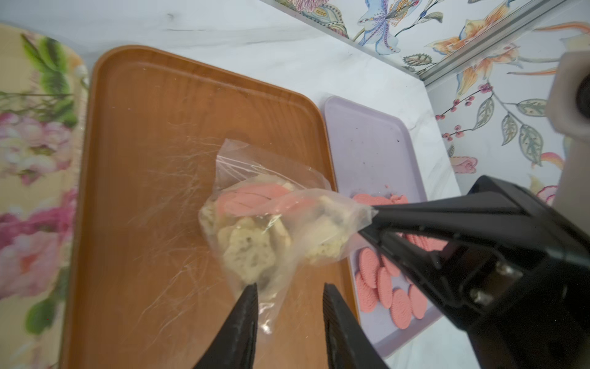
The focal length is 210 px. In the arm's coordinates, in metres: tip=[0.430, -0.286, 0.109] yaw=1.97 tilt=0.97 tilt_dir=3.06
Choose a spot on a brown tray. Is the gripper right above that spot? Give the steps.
Brown tray: pixel (150, 306)
Spot straight below the gripper: (269, 291)
Gap right in the picture: about -0.050 m
Gap up in the picture: about -0.011 m
Picture right, in the arm's axes = (cos(yaw), sin(yaw)) = (cos(1.97), sin(1.97)) = (-0.389, 0.921)
Picture up, in the arm's axes = (-sin(yaw), cos(yaw)) = (-0.921, -0.389)
Move = gap right * picture right + gap up * picture up = -0.050 * (-0.389, 0.921) + (-0.011) * (-0.921, -0.389) = (0.030, -0.042) m
New position = tip + move = (0.430, -0.286) + (0.030, -0.042) = (0.460, -0.328) m
Length of the move = sqrt(0.030^2 + (-0.042)^2) = 0.052 m
Lined up (within 0.02 m)? 0.052 >= 0.02, so no
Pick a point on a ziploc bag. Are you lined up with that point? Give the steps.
Ziploc bag: pixel (275, 220)
Spot straight below the gripper: (269, 291)
Gap right in the picture: about 0.000 m
Gap up in the picture: about 0.035 m
Picture right, in the arm's axes = (cos(yaw), sin(yaw)) = (cos(1.97), sin(1.97)) = (-0.389, 0.921)
Picture up, in the arm's axes = (-sin(yaw), cos(yaw)) = (-0.921, -0.389)
Move = gap right * picture right + gap up * picture up = 0.000 * (-0.389, 0.921) + 0.035 * (-0.921, -0.389) = (-0.032, -0.014) m
New position = tip + move = (0.430, -0.286) + (-0.032, -0.014) = (0.398, -0.300) m
Length of the move = sqrt((-0.032)^2 + (-0.014)^2) = 0.035 m
Lined up (within 0.02 m)? 0.035 >= 0.02, so no
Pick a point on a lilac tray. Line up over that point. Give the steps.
Lilac tray: pixel (373, 156)
Spot straight below the gripper: (269, 291)
Gap right in the picture: about 0.214 m
Gap up in the picture: about 0.160 m
Picture right, in the arm's axes = (cos(yaw), sin(yaw)) = (cos(1.97), sin(1.97)) = (-0.389, 0.921)
Picture up, in the arm's axes = (-sin(yaw), cos(yaw)) = (-0.921, -0.389)
Move = gap right * picture right + gap up * picture up = 0.214 * (-0.389, 0.921) + 0.160 * (-0.921, -0.389) = (-0.231, 0.135) m
New position = tip + move = (0.430, -0.286) + (-0.231, 0.135) = (0.199, -0.151) m
Length of the move = sqrt((-0.231)^2 + 0.135^2) = 0.268 m
Lined up before the move (within 0.02 m)? 0.268 >= 0.02, so no
